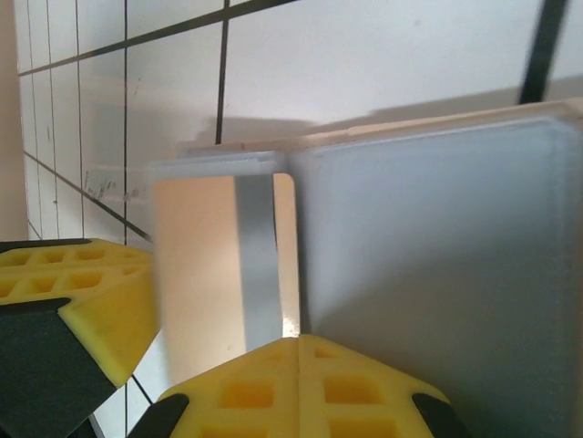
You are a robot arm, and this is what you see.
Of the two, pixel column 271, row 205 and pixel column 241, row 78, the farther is pixel column 241, row 78.
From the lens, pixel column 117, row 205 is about 22.6 centimetres away.
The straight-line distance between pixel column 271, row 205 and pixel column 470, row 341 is 5.4 centimetres.
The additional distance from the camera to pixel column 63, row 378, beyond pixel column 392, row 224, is 3.2 centimetres.
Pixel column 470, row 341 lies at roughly 6.6 centimetres from the camera.
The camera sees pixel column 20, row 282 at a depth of 11.3 centimetres.
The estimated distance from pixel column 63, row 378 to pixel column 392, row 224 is 10.7 centimetres.
